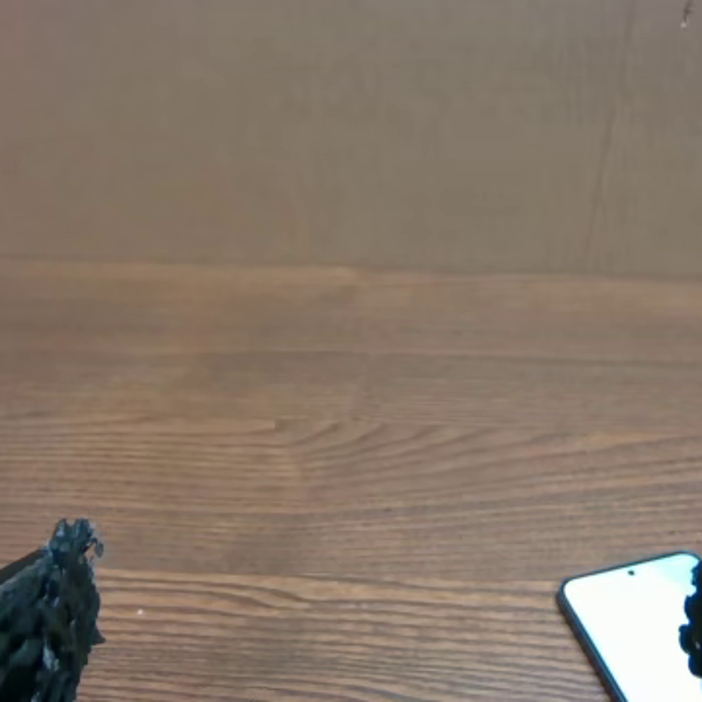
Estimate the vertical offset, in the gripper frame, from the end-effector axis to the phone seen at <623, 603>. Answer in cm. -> It's 15.3 cm down.
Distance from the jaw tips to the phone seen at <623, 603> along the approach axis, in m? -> Something like 0.134 m.
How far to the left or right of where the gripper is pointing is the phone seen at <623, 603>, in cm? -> From here, 10.0 cm right.
